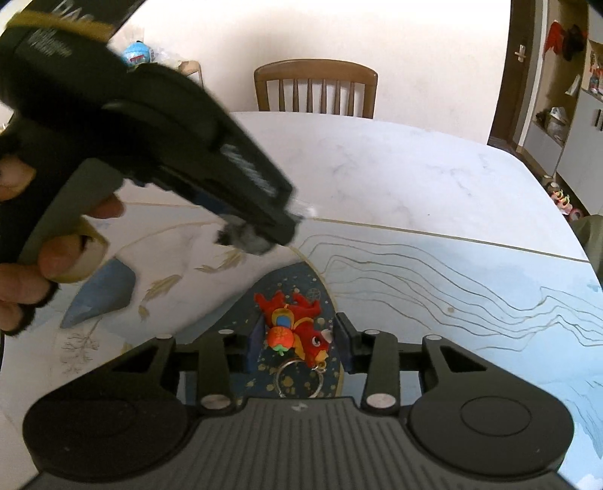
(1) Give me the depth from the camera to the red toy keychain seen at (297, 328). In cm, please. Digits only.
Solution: 12.9
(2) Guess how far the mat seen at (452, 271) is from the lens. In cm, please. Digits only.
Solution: 22.0
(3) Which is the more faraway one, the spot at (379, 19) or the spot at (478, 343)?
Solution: spot at (379, 19)
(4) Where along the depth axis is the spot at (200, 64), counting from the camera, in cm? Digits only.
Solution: 98.5
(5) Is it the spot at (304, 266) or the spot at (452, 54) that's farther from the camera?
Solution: spot at (452, 54)
